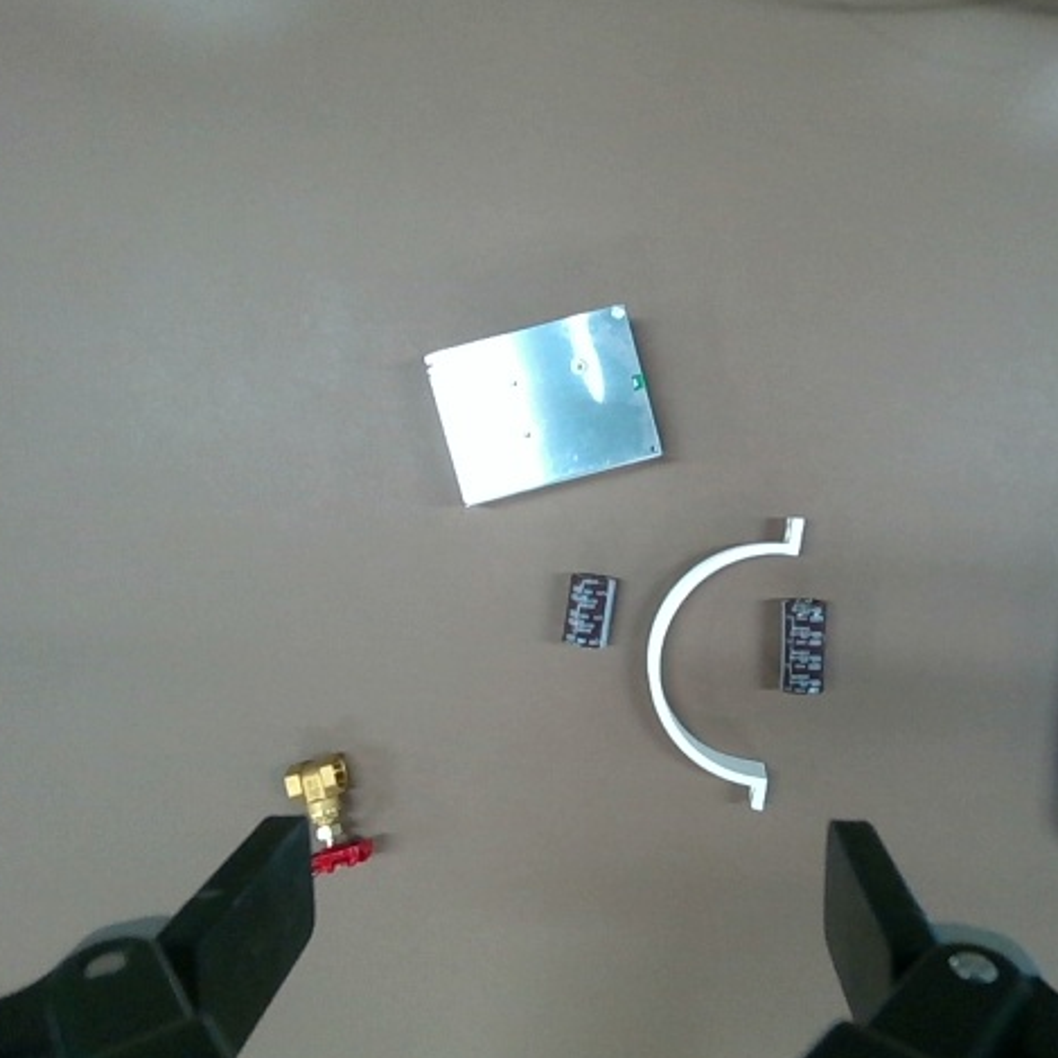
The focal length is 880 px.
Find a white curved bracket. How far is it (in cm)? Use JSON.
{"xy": [738, 770], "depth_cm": 59.3}
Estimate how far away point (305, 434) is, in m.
0.589
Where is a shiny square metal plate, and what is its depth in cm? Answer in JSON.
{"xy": [542, 404], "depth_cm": 55.3}
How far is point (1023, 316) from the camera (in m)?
0.597
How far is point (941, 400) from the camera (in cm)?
59.9
